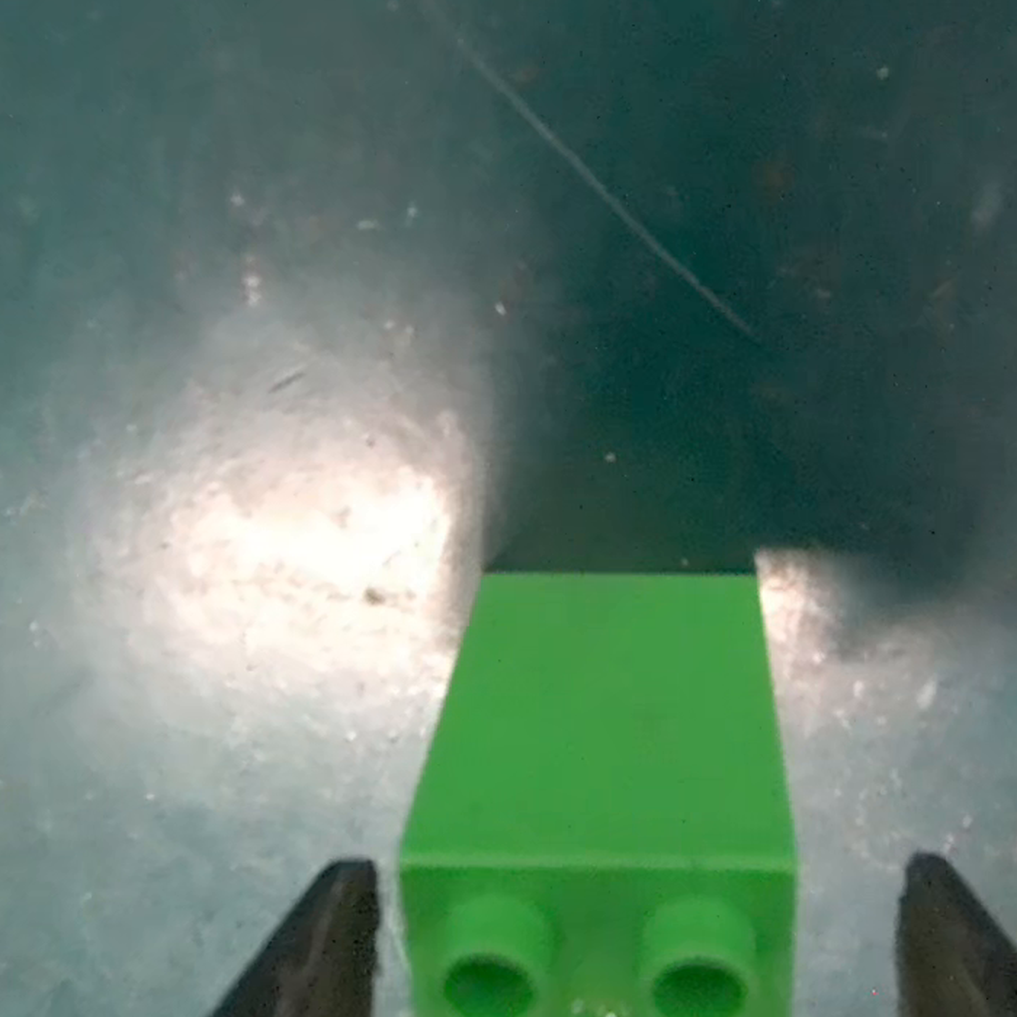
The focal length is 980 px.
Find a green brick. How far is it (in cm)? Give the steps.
Location: (600, 850)
Edge pixels: (400, 880), (795, 883)
Apparent size = sqrt((795 - 400)^2 + (883 - 880)^2) = 395 px
True size ≈ 3.1 cm
Distance = focal length * true size / apparent size = 980 * 3.1 / 395 = 7.7 cm
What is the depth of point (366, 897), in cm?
9.4
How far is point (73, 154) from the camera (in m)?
0.101
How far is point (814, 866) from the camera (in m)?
0.127
